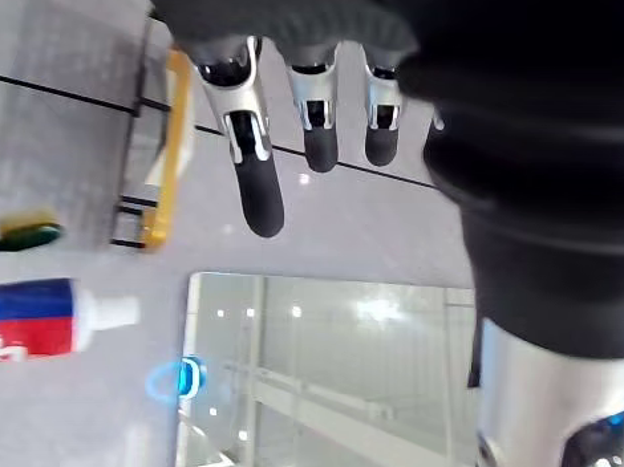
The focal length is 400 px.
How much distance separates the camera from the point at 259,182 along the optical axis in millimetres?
160

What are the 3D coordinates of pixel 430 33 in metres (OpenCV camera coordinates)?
(0.019, -0.032, 0.061)

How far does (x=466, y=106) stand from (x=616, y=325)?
0.157ft

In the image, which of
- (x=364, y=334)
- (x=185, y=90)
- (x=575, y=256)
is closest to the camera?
(x=575, y=256)

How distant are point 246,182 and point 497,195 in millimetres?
111

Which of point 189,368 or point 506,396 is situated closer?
point 506,396

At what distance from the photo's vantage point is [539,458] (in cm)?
9.8

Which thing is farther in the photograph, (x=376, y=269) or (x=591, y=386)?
(x=376, y=269)

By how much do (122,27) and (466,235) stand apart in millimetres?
584

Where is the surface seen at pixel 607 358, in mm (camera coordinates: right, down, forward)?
(56, 24, 71)

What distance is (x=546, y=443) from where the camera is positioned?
9.4 centimetres

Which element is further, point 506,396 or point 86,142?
point 86,142

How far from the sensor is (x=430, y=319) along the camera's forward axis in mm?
721

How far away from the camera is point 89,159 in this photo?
49.3cm

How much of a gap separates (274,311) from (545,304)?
0.512 meters

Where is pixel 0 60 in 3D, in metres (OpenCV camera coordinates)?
(-0.325, -0.184, 0.466)

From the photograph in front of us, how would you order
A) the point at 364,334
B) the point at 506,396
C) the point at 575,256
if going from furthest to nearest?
1. the point at 364,334
2. the point at 506,396
3. the point at 575,256

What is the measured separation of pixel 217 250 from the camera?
545mm

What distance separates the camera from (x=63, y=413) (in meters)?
0.445

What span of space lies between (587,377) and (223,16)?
10.5cm

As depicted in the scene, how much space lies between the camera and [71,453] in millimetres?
443

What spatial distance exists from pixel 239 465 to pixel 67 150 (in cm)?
41.5

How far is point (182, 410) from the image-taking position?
19.45 inches
